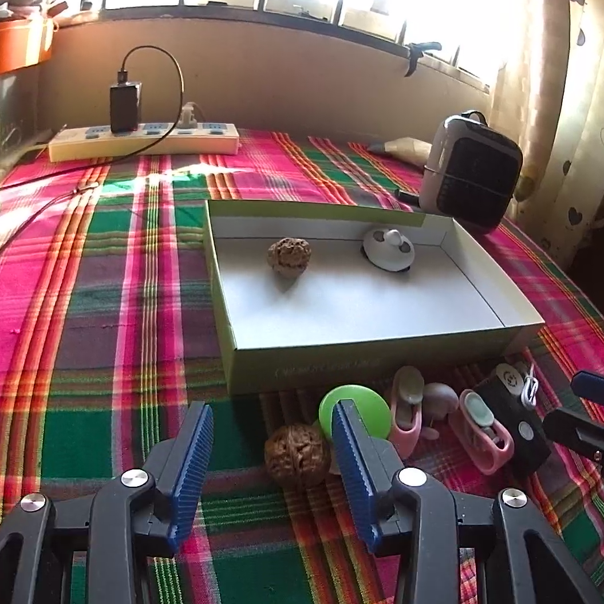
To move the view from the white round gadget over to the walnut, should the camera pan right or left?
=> left
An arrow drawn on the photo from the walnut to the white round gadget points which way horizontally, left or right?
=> right
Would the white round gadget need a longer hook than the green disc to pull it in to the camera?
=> yes
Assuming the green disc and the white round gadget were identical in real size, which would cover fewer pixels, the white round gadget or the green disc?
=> the white round gadget
